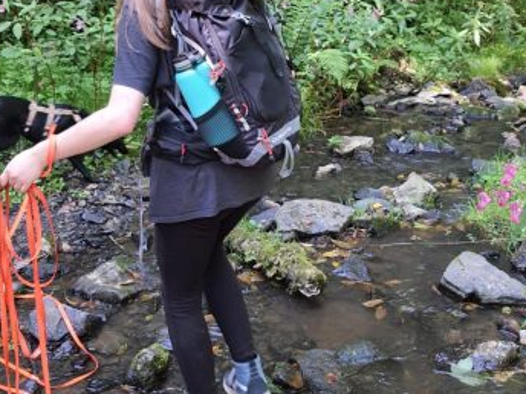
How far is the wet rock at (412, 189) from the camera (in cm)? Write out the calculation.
Opposite edges: (392, 189), (436, 189)
Real size: about 32.4 cm
Apparent size = 436 - 392 = 44 px
Focal length: about 730 px
Depth = focal length * real size / apparent size = 730 * 32.4 / 44 = 537.5 cm
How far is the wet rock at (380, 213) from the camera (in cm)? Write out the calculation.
Opposite edges: (352, 216), (402, 217)
Real size: about 33.4 cm
Apparent size = sqrt((402 - 352)^2 + (217 - 216)^2) = 50 px
Depth = focal length * real size / apparent size = 730 * 33.4 / 50 = 487.6 cm
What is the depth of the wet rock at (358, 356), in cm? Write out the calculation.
Opposite edges: (338, 361), (379, 349)
Real size: about 20.9 cm
Apparent size = sqrt((379 - 338)^2 + (361 - 349)^2) = 43 px
Depth = focal length * real size / apparent size = 730 * 20.9 / 43 = 354.8 cm
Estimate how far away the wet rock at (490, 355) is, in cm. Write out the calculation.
Opposite edges: (467, 359), (518, 349)
Real size: about 24.1 cm
Apparent size = sqrt((518 - 467)^2 + (359 - 349)^2) = 52 px
Depth = focal length * real size / apparent size = 730 * 24.1 / 52 = 338.3 cm
